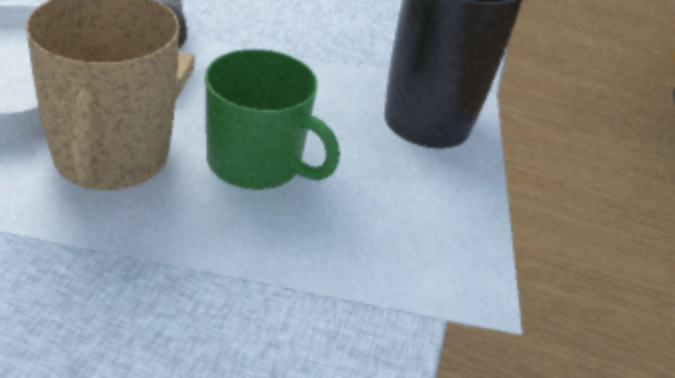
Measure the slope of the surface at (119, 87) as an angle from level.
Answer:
89 deg
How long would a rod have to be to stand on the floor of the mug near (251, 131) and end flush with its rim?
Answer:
7 cm
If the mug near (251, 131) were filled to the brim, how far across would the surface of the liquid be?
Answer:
8 cm
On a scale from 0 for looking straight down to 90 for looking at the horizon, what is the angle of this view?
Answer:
49 deg
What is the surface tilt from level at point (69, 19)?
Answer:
89 deg
